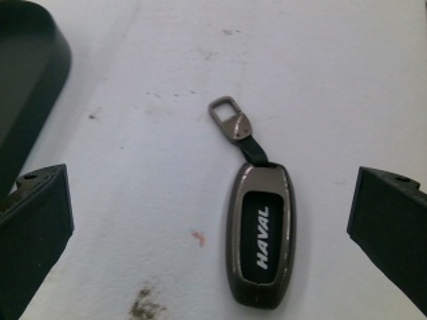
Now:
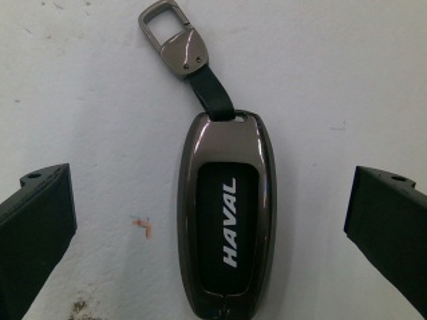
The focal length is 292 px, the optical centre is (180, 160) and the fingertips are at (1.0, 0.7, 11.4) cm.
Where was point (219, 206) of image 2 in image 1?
[255, 224]
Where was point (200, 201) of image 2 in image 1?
[243, 217]
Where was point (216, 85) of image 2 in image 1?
[257, 146]
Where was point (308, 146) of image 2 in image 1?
[319, 193]
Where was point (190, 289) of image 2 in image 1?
[233, 281]
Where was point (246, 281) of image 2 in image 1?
[274, 276]
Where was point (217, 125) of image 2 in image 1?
[257, 169]
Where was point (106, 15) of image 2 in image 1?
[187, 102]
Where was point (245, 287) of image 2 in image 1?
[273, 279]
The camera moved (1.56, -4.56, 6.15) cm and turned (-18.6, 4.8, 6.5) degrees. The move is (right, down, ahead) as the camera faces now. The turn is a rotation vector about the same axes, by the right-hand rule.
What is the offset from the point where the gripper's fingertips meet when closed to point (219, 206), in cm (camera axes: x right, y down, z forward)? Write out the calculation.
In image 1: (255, 224)
Lens distortion: small
Corrected for the turn = (255, 224) rotated by (18.6, -4.8, -6.5) degrees = (230, 121)
Parallax in y = 121 - 206 = -85 px
Pixels from centre = 121 - 160 = -39 px
Depth = (focal length × move down - pixels from centre × move ahead) / parallax = (292 × (-4.56) - (-39) × 6.15) / (-85) = (-1331.52 - (-239.85)) / (-85) = -1091.67 / (-85) = 12.8 cm
Right of the camera = (x - centre x) × depth / focal length = (219 - 180) × 12.8 / 292 = 1.7 cm
Down from the camera = (y - centre y) × depth / focal length = (206 - 160) × 12.8 / 292 = 2.0 cm
From the fingertips = (right, down, depth) - fingertips = (1.7, 2.0, 12.8) - (1.0, 0.7, 11.4) = (0.7, 1.3, 1.4) cm
Between the fingers? maybe
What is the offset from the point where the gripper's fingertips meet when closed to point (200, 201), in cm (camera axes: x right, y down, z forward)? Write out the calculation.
In image 1: (243, 217)
Lens distortion: small
Corrected for the turn = (243, 217) rotated by (18.6, -4.8, -6.5) degrees = (218, 115)
Parallax in y = 115 - 201 = -86 px
Pixels from centre = 115 - 160 = -45 px
Depth = (focal length × move down - pixels from centre × move ahead) / parallax = (292 × (-4.56) - (-45) × 6.15) / (-86) = (-1331.52 - (-276.75)) / (-86) = -1054.77 / (-86) = 12.3 cm
Right of the camera = (x - centre x) × depth / focal length = (200 - 180) × 12.3 / 292 = 0.8 cm
Down from the camera = (y - centre y) × depth / focal length = (201 - 160) × 12.3 / 292 = 1.7 cm
From the fingertips = (right, down, depth) - fingertips = (0.8, 1.7, 12.3) - (1.0, 0.7, 11.4) = (-0.2, 1.0, 0.9) cm
Between the fingers? maybe
